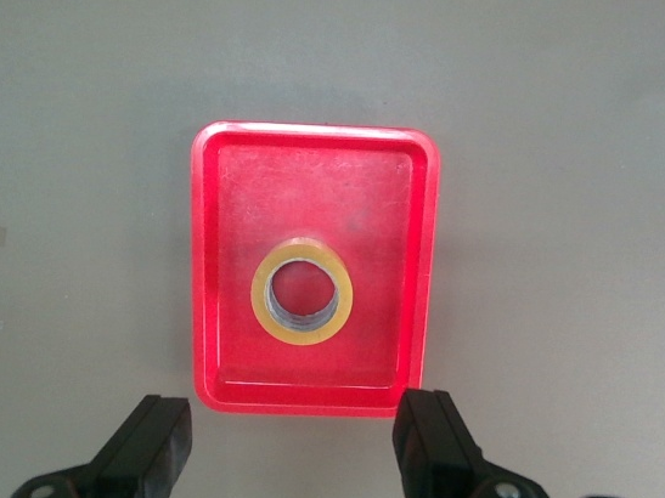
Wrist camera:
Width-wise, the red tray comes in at 10.4 inches.
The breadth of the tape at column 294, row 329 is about 4.2 inches.
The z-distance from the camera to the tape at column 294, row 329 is 20.3 inches.
